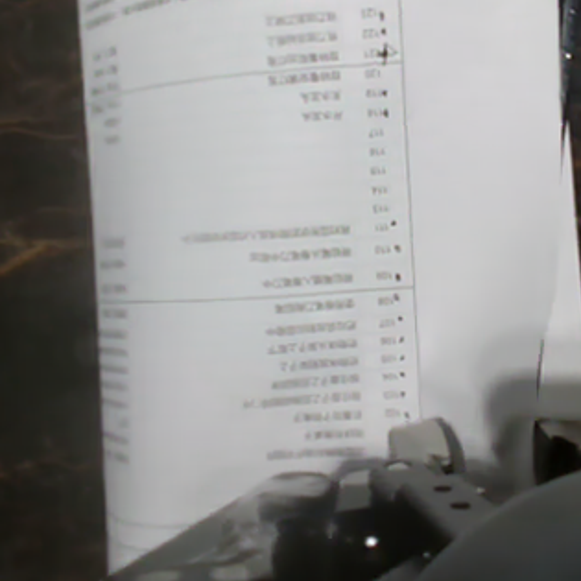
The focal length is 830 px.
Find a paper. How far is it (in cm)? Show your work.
Pixel: (320, 56)
Edge pixels: (96, 244), (556, 222)
Span in the image = sqrt((556 - 96)^2 + (244 - 222)^2) = 461 px
Actual span: about 14.0 cm
Depth = focal length * actual span / span in the image = 830 * 14.0 / 461 = 25.2 cm
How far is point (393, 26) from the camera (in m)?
0.243
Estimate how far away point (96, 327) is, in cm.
26.2
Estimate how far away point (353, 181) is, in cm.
24.5
